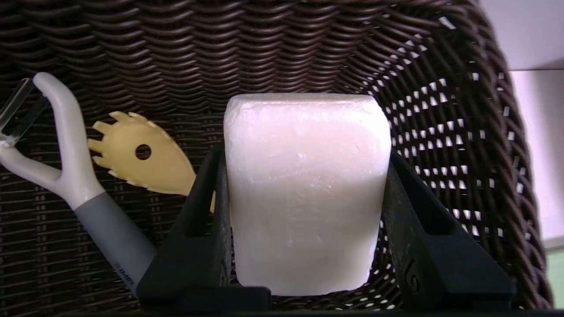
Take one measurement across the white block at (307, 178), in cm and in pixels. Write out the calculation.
Actual size ~ 8.7 cm
Edges: (307, 93), (307, 295)
Size in the image = 295 - 93 = 202 px
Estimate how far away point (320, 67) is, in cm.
17.6
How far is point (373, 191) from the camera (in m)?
0.11
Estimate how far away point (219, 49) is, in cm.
14.2
